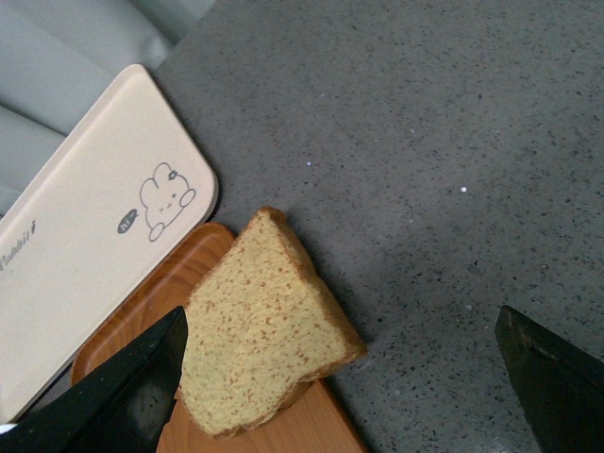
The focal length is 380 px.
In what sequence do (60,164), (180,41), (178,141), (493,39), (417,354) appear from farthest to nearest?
(60,164)
(180,41)
(178,141)
(493,39)
(417,354)

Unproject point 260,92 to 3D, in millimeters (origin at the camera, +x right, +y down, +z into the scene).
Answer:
(-38, -129, 346)

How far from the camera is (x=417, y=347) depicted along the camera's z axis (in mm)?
222

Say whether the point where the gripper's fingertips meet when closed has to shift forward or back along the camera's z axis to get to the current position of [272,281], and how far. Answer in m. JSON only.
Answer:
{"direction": "forward", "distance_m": 0.135}

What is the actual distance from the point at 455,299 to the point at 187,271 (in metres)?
0.215

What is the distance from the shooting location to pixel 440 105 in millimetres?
256

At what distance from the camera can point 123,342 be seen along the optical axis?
0.340 metres

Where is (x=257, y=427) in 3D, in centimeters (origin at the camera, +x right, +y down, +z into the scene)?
(-2.8, 12.1, 23.0)

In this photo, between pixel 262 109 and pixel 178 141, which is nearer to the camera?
pixel 262 109

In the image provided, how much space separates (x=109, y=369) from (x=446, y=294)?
193mm

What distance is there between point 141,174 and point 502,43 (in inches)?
13.47

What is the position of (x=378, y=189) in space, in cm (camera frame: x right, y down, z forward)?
(5.3, -2.9, 26.2)

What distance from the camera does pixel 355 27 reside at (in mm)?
312

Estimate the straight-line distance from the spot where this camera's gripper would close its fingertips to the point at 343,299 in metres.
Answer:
0.154

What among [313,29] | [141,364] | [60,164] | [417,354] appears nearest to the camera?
[141,364]

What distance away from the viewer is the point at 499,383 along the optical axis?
198 mm

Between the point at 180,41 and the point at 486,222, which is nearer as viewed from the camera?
the point at 486,222

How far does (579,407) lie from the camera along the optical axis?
74 mm

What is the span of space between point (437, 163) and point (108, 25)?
1.246 ft

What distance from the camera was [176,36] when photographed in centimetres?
46.0

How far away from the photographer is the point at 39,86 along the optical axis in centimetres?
41.6

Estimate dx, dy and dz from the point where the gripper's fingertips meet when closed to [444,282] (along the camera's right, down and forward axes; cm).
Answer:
(7.7, 0.8, 12.4)

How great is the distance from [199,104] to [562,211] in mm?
328

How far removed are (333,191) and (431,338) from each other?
0.122 meters

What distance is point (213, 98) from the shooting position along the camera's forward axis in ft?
1.229

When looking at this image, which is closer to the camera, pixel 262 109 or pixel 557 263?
pixel 557 263

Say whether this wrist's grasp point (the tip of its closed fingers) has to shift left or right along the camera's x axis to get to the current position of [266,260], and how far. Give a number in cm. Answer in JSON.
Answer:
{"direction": "left", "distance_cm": 3.1}
